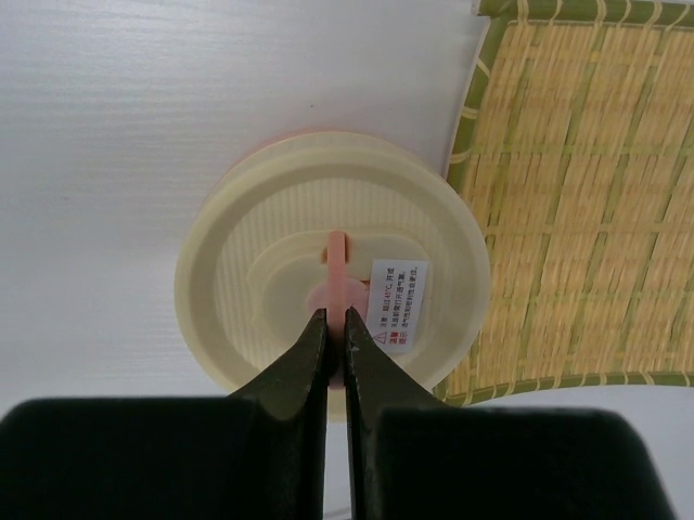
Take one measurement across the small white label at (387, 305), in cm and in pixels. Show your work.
Physical size ≈ 2.1 cm
Opposite edges: (367, 303), (420, 309)
Size in pixels = √((420 − 367)² + (309 − 303)²) = 53 px
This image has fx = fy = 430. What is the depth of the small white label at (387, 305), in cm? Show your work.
Distance = focal length × physical size / size in pixels = 430 × 2.1 / 53 = 17.0 cm
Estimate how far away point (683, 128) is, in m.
0.213
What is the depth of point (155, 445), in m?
0.032
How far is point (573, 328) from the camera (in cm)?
25.5
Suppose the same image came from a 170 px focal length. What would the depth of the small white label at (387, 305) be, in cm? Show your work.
Distance = focal length × physical size / size in pixels = 170 × 2.1 / 53 = 6.7 cm
